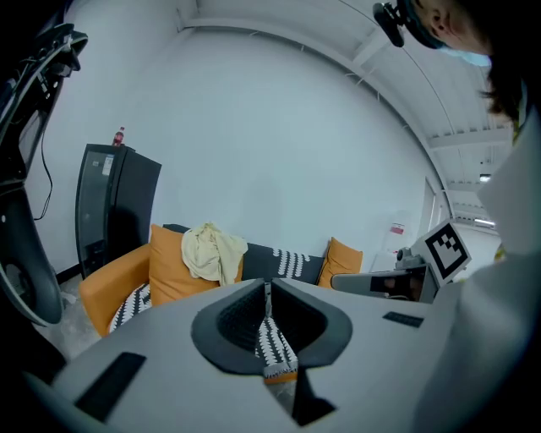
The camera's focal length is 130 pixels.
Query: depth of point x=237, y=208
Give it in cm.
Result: 83.7 centimeters.
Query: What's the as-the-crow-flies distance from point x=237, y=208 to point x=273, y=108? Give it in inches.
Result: 31.6 inches.
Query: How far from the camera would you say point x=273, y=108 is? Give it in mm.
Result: 792 millimeters.
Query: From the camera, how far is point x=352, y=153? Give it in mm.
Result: 945 millimeters.
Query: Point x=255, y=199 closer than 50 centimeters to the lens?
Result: No.
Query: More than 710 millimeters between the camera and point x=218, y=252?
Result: No.
